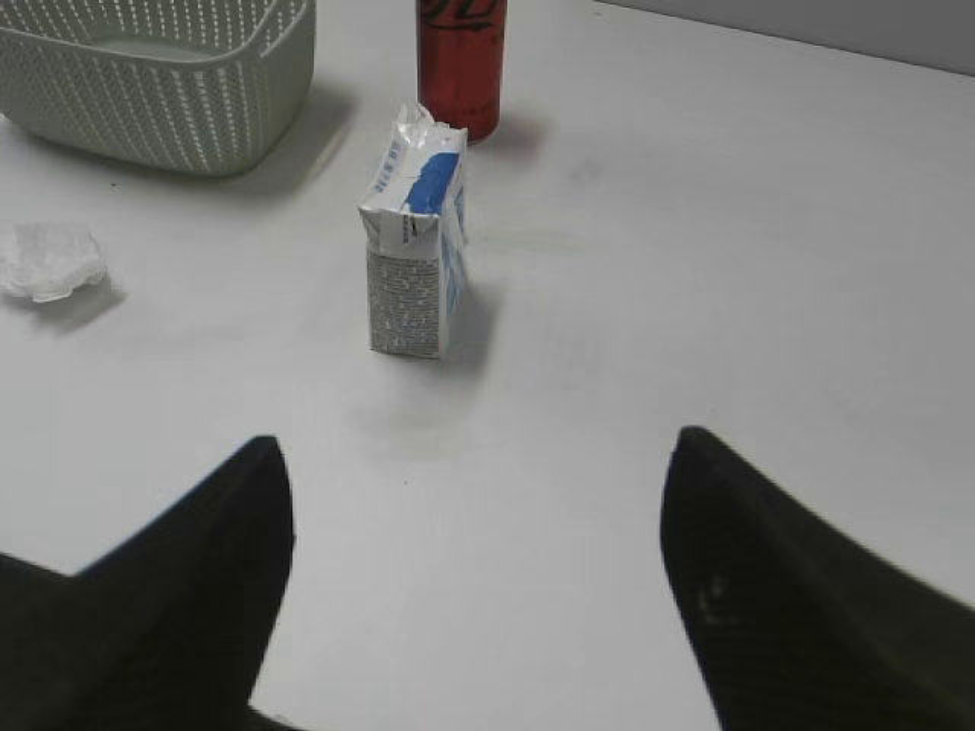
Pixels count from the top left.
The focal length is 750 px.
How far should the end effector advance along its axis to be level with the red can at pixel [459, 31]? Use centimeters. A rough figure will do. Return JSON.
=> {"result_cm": 37}
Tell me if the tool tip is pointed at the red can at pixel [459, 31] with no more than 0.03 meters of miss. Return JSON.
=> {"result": false}
